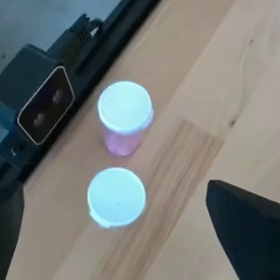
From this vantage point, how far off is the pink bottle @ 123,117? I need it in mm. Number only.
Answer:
145
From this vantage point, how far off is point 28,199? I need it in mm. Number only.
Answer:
188
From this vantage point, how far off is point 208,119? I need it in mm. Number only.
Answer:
216
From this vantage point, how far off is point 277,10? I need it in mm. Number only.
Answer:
250
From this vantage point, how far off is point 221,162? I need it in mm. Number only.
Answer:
207
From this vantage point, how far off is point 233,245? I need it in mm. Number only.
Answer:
99
